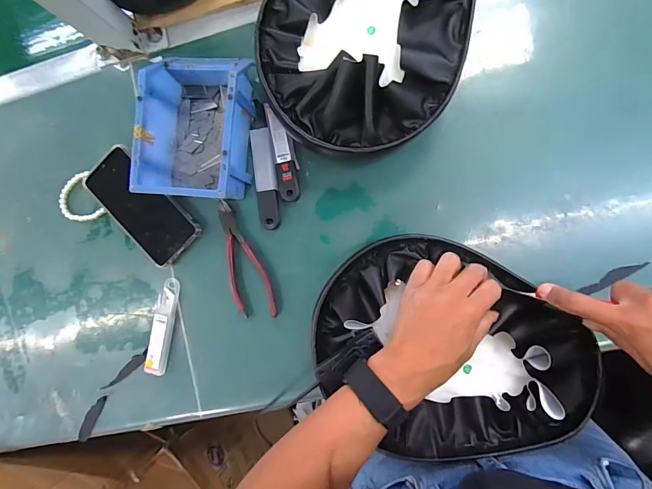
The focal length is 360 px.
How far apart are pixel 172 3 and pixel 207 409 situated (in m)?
0.531

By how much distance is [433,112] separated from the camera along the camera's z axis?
0.383 m

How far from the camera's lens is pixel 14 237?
0.541 meters

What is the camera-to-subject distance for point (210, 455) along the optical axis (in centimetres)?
74.2

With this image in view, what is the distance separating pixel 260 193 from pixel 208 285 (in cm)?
13.9

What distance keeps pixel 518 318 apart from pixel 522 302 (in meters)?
0.020

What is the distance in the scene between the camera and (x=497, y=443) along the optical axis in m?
0.353

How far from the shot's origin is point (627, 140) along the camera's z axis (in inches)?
16.04

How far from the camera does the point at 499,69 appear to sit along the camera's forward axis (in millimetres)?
430

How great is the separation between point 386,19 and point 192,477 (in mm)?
803

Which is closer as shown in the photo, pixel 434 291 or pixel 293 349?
pixel 434 291

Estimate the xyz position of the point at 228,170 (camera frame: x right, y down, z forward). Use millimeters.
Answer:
(-110, -84, 415)

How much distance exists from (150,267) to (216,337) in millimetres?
130

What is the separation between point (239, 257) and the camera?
477 mm

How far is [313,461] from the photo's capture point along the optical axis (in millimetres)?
278

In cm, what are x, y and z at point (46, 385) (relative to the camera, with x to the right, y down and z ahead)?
(-39.5, 20.0, 53.0)

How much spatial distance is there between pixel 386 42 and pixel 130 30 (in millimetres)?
331

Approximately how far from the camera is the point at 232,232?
0.475 m

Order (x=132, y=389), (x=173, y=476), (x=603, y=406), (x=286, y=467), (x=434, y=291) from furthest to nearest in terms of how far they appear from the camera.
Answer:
(x=603, y=406) > (x=173, y=476) > (x=132, y=389) > (x=434, y=291) > (x=286, y=467)

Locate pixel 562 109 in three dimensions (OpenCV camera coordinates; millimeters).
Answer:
(279, -159, 419)

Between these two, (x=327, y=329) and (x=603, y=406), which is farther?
(x=603, y=406)

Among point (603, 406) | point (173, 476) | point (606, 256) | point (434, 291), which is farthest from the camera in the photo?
point (603, 406)
